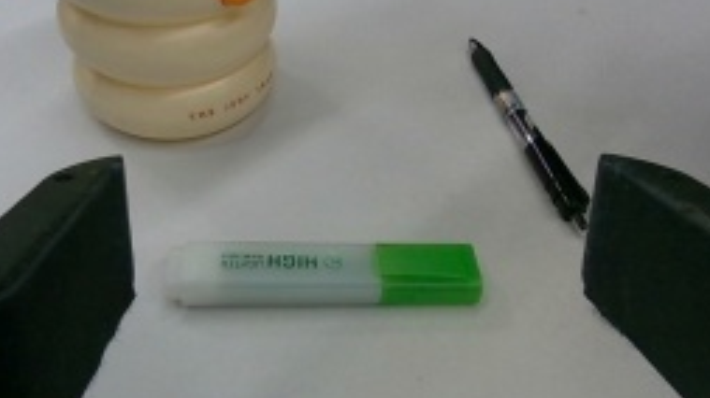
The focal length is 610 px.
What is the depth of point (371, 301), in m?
0.230
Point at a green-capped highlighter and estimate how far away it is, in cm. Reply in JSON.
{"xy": [223, 273], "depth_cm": 22.7}
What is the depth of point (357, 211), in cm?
27.1
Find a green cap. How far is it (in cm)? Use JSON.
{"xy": [427, 273], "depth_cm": 23.1}
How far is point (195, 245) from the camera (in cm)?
23.7
